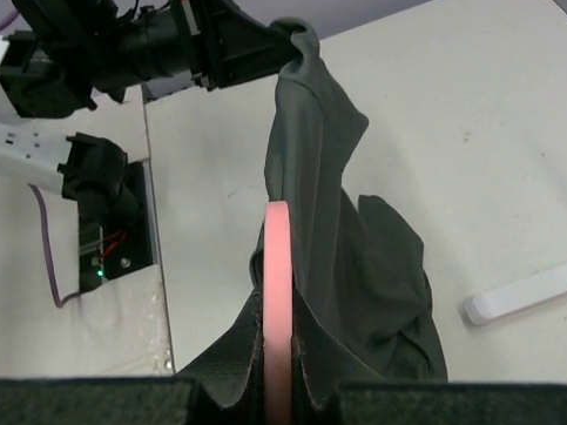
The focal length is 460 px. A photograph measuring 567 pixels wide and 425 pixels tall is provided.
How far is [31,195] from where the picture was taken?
30.46 inches

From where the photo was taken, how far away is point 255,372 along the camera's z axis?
0.281ft

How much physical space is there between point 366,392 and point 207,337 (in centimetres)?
56.8

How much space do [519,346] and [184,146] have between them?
21.98 inches

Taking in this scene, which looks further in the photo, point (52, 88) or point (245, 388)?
point (52, 88)

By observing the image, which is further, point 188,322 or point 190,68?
point 188,322

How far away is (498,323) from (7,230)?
73.2cm

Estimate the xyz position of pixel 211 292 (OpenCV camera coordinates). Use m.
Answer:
(-0.094, 0.106, 0.606)

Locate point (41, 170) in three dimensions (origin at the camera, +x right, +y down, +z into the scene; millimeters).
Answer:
(-288, -49, 548)

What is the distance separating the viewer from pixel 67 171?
0.555m

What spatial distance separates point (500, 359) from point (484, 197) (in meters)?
0.207

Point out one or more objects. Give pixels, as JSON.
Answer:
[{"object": "t-shirt", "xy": [339, 235]}, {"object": "hanger", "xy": [278, 282]}]

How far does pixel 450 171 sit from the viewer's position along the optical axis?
624 mm

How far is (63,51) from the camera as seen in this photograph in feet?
1.371

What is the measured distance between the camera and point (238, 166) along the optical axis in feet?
2.339

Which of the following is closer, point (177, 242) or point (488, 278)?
point (488, 278)

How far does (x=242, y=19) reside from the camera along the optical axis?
40.1cm

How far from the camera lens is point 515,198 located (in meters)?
0.581
